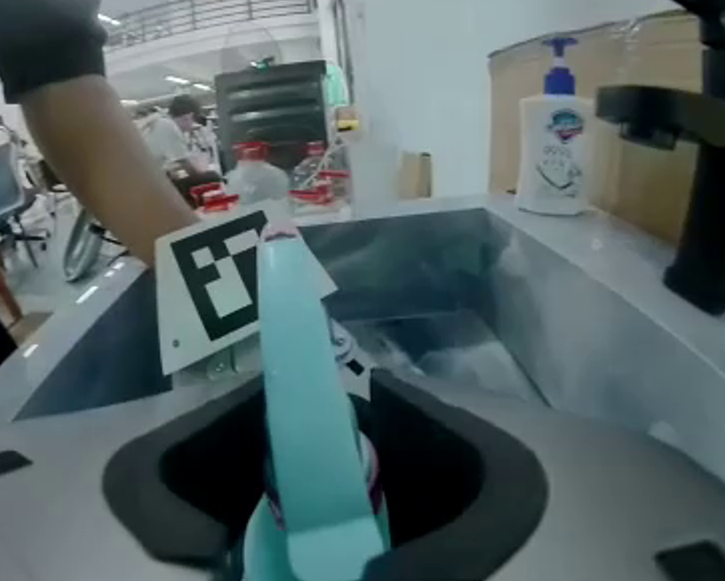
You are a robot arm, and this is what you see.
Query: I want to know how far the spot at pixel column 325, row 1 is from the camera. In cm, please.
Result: 326.0
